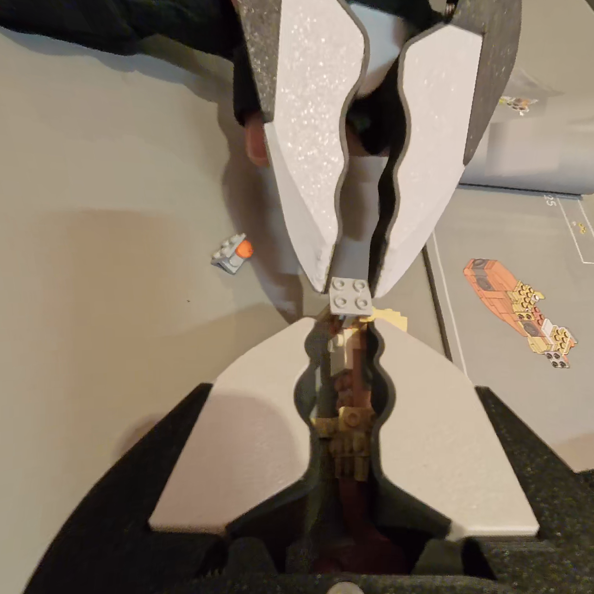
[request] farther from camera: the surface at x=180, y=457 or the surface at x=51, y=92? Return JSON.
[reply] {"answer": "surface at x=51, y=92"}
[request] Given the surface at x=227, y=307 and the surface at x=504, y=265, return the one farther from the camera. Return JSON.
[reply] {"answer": "surface at x=504, y=265"}
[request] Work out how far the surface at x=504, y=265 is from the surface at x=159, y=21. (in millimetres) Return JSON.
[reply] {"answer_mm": 235}
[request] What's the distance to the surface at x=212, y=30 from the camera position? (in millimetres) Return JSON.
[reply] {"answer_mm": 236}
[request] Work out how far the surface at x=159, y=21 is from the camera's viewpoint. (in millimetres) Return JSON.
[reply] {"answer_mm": 241}
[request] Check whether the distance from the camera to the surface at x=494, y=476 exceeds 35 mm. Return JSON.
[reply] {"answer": true}
